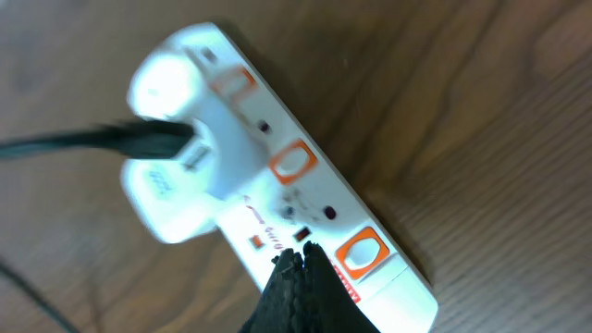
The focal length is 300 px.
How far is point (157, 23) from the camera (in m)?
0.211
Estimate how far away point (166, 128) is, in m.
0.113
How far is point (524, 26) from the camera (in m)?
0.137
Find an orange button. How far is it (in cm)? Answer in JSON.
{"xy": [364, 251], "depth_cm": 13.4}
